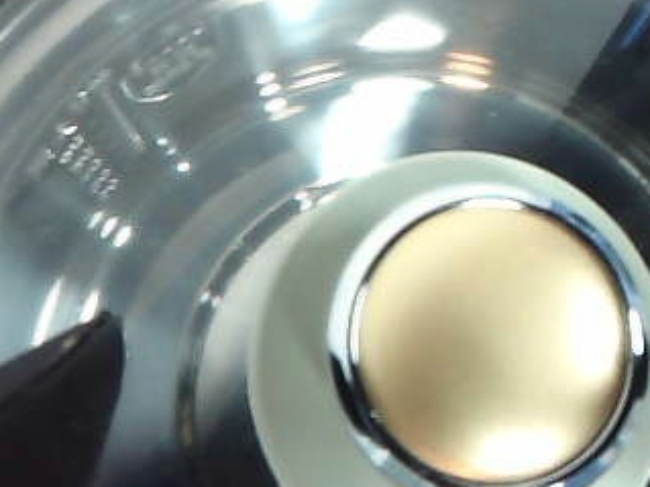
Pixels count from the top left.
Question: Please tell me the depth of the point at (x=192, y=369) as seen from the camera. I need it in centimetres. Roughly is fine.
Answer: Its depth is about 27 centimetres.

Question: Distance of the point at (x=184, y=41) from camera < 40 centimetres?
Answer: yes

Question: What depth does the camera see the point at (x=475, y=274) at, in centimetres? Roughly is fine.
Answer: Around 13 centimetres.

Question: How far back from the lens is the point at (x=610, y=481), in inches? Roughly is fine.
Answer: 6 inches.

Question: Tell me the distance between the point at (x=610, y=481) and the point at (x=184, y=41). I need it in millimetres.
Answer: 134 millimetres

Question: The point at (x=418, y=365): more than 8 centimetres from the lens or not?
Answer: yes

